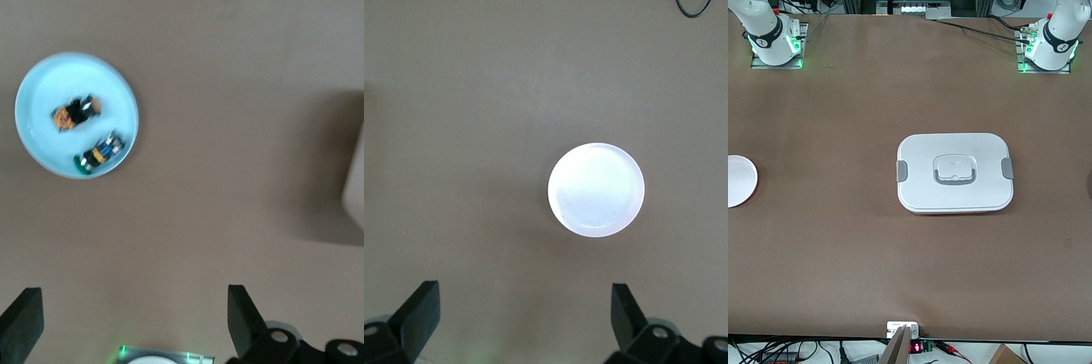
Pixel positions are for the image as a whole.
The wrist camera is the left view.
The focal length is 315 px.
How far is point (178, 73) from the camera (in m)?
0.45
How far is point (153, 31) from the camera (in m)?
0.43
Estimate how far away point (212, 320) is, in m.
0.60
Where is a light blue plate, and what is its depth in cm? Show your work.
Position in the image: (41, 143)
Edge pixels: (76, 53), (76, 179)
Span in pixels = 179 - 53 = 126 px
Real span ≈ 18.6 cm
Distance from the camera = focal length × real span / span in pixels = 315 × 18.6 / 126 = 46.5 cm
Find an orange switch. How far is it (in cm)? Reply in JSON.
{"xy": [74, 113], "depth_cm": 45.0}
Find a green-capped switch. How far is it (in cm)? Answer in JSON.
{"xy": [99, 153], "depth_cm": 46.0}
